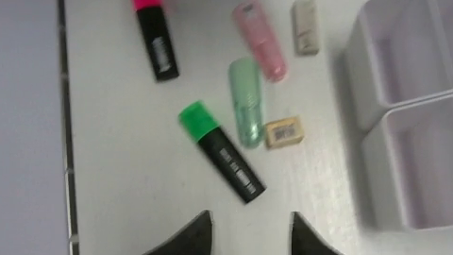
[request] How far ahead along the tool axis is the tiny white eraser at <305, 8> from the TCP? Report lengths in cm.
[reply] 27.9 centimeters
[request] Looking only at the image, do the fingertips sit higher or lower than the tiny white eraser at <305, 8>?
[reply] Lower
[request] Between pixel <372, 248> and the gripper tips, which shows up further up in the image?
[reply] The gripper tips
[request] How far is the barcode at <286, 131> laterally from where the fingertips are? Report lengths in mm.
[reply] Right by 23 millimeters
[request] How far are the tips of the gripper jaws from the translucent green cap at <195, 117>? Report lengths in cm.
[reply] 21.2 centimeters
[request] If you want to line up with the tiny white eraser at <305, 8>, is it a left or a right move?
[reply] Right
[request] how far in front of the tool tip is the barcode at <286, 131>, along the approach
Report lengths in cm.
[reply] 16.8 centimeters
